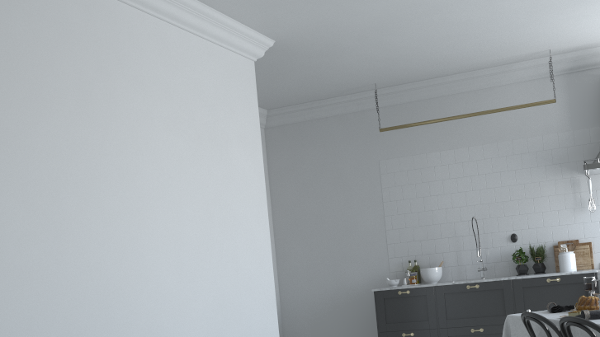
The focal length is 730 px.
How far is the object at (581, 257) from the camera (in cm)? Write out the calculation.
Endpoints: (553, 257), (593, 257)
Real span ~ 42.4 cm
Apparent span = 593 - 553 = 40 px
Depth = focal length * real span / apparent span = 730 * 42.4 / 40 = 773.8 cm
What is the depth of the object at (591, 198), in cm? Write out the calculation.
Endpoints: (590, 178), (591, 212)
Real span ~ 35.6 cm
Apparent span = sqrt((591 - 590)**2 + (212 - 178)**2) = 34 px
Depth = focal length * real span / apparent span = 730 * 35.6 / 34 = 764.4 cm
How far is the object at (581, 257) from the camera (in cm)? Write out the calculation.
Endpoints: (553, 256), (593, 256)
Real span ~ 43.0 cm
Apparent span = 593 - 553 = 40 px
Depth = focal length * real span / apparent span = 730 * 43.0 / 40 = 784.8 cm
